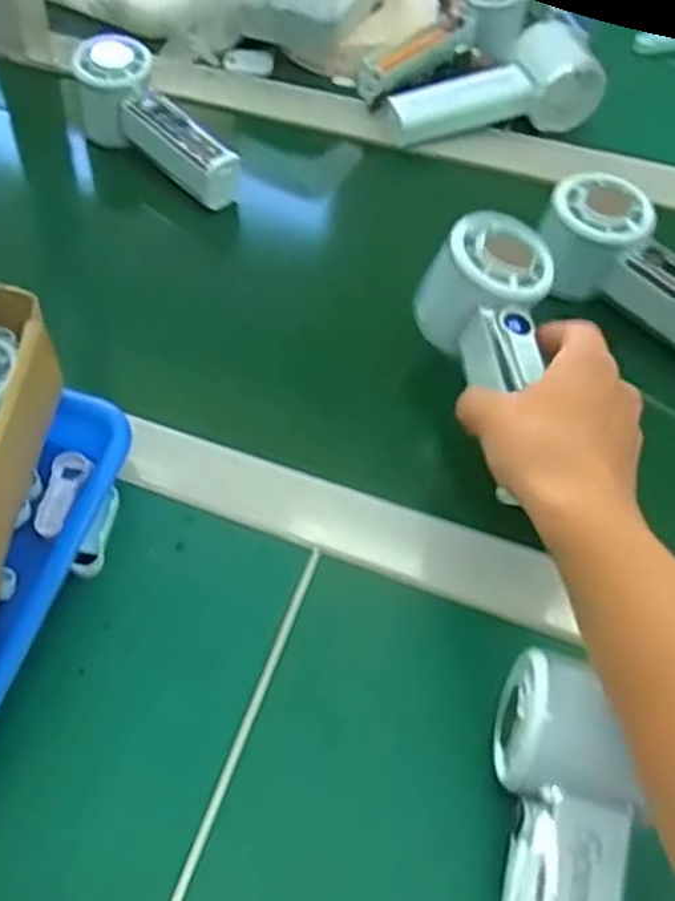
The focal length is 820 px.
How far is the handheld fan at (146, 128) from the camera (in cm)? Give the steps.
Edges: (79, 43), (221, 211)
Real size ≈ 15.9 cm
Apparent size = √((221 − 79)² + (211 − 43)²) = 220 px
Distance = focal length × real size / apparent size = 820 × 15.9 / 220 = 59.3 cm
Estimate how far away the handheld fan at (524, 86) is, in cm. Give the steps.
Edges: (399, 146), (589, 48)
Real size ≈ 15.6 cm
Apparent size = √((589 − 399)² + (146 − 48)²) = 214 px
Distance = focal length × real size / apparent size = 820 × 15.6 / 214 = 59.8 cm
